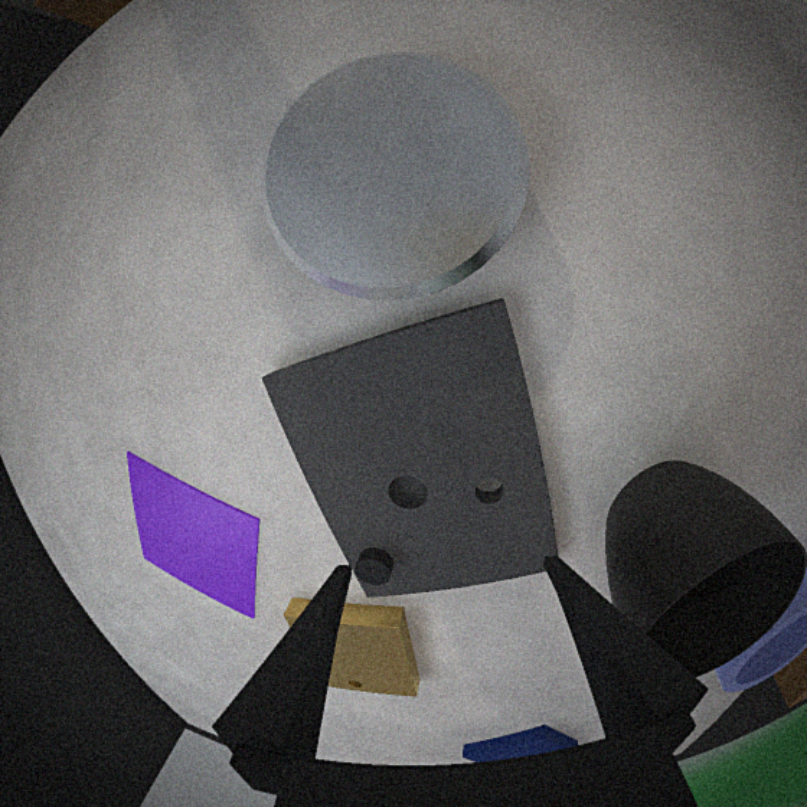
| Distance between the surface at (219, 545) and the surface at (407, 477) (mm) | 135 millimetres |
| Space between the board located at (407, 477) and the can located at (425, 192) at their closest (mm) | 10 millimetres |
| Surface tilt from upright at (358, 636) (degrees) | 90° |
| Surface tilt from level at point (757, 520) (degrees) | 89° |
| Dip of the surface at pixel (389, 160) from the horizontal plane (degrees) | 0° |
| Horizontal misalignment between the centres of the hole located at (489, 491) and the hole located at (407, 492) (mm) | 35 millimetres |
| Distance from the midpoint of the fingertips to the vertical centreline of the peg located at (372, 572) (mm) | 50 millimetres |
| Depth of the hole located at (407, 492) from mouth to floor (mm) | 6 millimetres |
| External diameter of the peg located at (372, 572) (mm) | 18 millimetres |
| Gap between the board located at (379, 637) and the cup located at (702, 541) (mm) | 112 millimetres |
